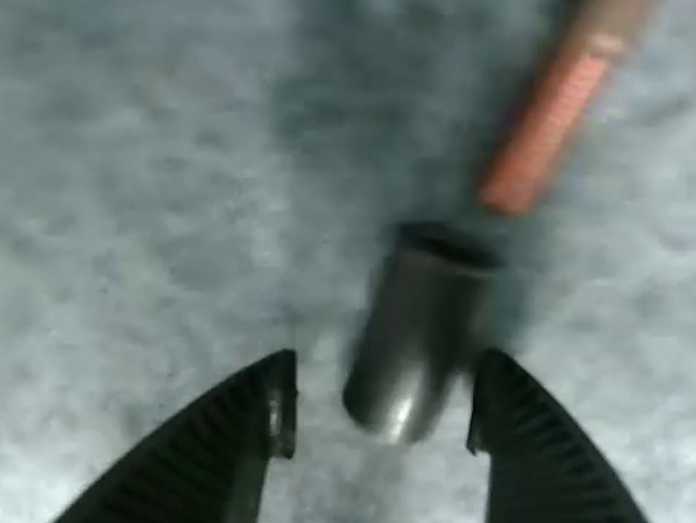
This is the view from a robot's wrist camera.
At what distance from the camera does the dark sleeve near (422, 329) appear? The dark sleeve near (422, 329) appears at a camera distance of 4.1 inches.
Tell me the distance from the viewpoint to pixel (559, 411). In camera coordinates, pixel (559, 411) has a depth of 4.1 inches.
Tell me the distance between the copper bolt near (575, 88) and the dark sleeve near (422, 329). Straight-line distance, the copper bolt near (575, 88) to the dark sleeve near (422, 329): 1.7 inches.
Compute the norm of the vector from pixel (693, 398) to pixel (382, 177). As the crow flies, pixel (693, 398) to pixel (382, 177) is 2.8 inches.
Distance of the copper bolt near (575, 88) from the lens? Along the camera's viewing axis, the copper bolt near (575, 88) is 3.6 inches out.
camera to pixel (382, 177) distance pls In this image, the depth of pixel (382, 177) is roughly 4.0 inches.
From the camera's point of view, is pixel (504, 166) or pixel (693, 398) farther away? Comparing how far pixel (693, 398) and pixel (504, 166) are from the camera, the farther is pixel (693, 398).
